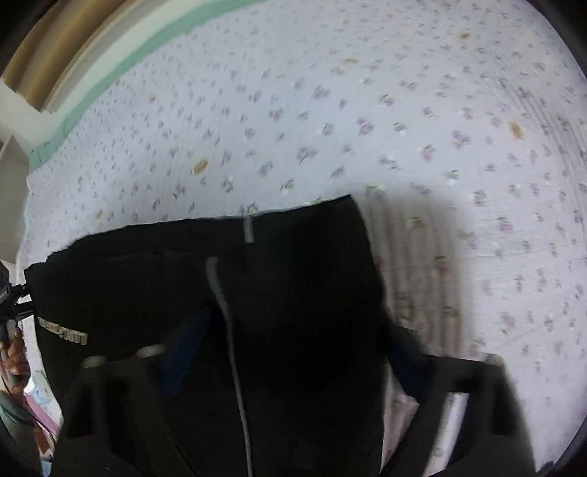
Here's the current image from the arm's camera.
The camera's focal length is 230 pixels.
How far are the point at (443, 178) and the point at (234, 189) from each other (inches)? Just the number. 6.7
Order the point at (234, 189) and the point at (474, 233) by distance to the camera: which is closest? point at (474, 233)
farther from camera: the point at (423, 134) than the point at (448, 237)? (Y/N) Y.
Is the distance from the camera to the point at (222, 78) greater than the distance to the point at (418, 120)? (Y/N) Y.
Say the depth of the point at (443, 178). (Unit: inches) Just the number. 5.2
